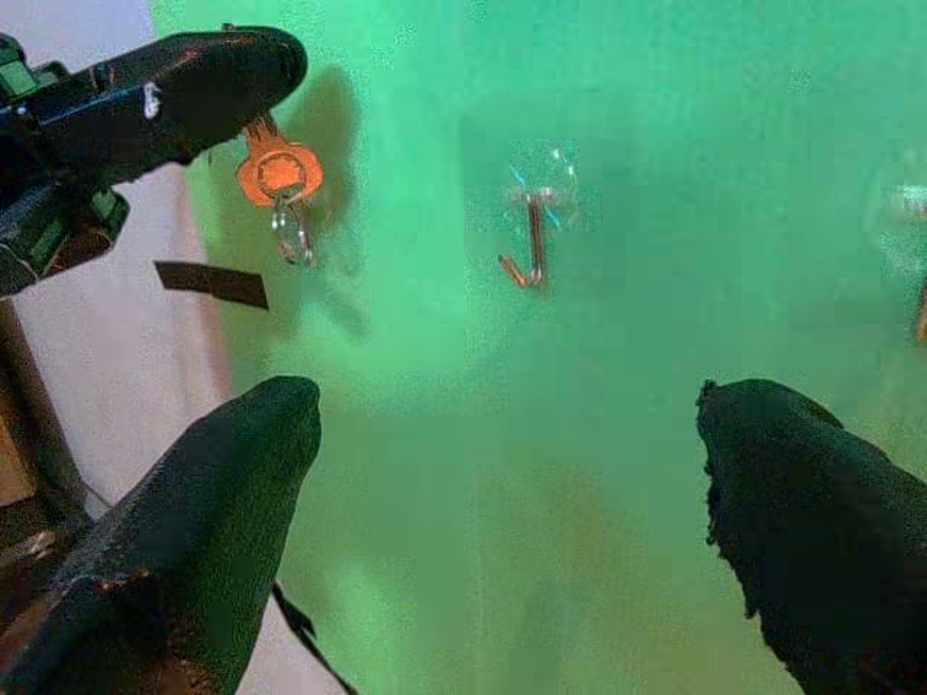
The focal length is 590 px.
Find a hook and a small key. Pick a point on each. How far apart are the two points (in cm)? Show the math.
Hook: pixel (526, 281), depth ≈ 18.3 cm
Small key: pixel (278, 165), depth ≈ 19.4 cm
Difference in the image plane ≈ 9.0 cm
Depth difference = 19.4 - 18.3 = 1.1 cm
Distance = sqrt(difference in the image plane^2 + depth difference^2) = sqrt(9.0^2 + 1.1^2) = 9.1 cm
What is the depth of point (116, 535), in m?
0.062
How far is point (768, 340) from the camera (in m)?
0.141
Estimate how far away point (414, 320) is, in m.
0.224
